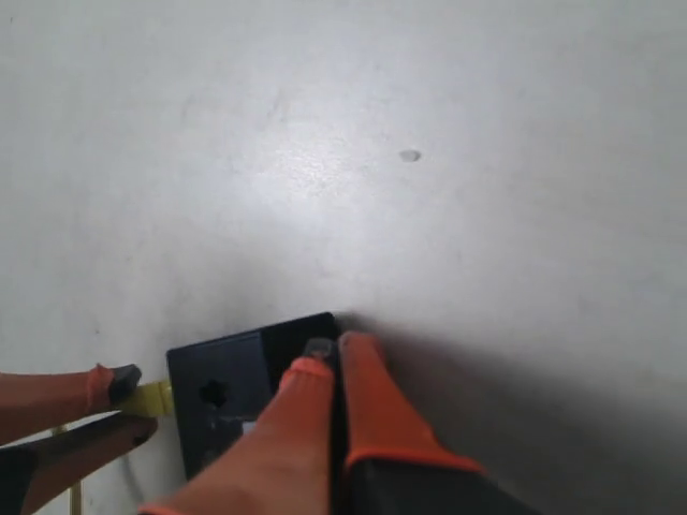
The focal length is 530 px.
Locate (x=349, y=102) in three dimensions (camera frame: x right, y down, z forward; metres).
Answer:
(0.002, -0.034, 0.134)

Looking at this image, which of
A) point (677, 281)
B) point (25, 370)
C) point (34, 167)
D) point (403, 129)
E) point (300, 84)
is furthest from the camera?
point (25, 370)

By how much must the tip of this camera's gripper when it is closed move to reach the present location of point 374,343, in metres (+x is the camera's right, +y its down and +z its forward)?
(0.008, -0.007, 0.003)

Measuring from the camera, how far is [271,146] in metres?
0.15

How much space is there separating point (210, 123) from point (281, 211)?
45 mm

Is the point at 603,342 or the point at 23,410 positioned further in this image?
the point at 23,410

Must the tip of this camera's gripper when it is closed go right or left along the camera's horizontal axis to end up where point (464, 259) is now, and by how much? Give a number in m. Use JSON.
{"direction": "right", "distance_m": 0.027}

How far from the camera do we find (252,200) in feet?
0.53

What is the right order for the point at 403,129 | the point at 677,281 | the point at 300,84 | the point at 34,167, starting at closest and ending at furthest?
the point at 677,281 < the point at 403,129 < the point at 300,84 < the point at 34,167

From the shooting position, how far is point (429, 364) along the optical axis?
0.12 m

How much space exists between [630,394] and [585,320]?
1.4cm

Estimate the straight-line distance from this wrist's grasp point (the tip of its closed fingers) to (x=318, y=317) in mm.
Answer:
18

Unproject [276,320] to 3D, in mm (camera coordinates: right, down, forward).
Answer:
(-19, 25, 156)

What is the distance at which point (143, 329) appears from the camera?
0.21m

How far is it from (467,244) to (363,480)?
60 millimetres

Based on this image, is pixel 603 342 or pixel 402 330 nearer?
pixel 603 342

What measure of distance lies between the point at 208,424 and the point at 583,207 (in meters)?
0.10

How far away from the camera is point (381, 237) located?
0.13 m

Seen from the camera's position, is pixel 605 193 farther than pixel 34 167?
No

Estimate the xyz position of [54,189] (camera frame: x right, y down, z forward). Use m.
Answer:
(-0.145, -0.023, 0.269)

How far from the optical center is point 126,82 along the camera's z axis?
0.21m

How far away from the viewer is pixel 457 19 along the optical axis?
0.11 m

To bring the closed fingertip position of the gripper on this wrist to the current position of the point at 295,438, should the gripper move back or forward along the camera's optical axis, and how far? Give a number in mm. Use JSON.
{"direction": "back", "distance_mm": 44}

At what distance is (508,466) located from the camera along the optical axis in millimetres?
109

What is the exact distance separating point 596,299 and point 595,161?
25mm

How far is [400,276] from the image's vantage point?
12.5 centimetres

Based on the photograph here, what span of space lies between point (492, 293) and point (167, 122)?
0.445 feet
